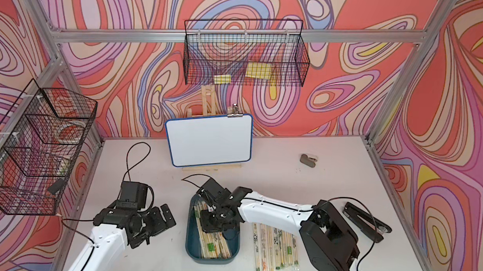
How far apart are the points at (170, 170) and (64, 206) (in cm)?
39.0
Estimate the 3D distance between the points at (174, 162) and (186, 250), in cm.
35.1
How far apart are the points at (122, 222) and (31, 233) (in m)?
0.458
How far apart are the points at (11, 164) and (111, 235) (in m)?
0.386
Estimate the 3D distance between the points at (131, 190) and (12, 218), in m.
0.382
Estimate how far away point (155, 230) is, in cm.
75.6
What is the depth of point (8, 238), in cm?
75.6
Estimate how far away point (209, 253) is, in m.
0.884
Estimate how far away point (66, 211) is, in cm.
102.6
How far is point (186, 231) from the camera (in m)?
0.886
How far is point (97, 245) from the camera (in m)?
0.520
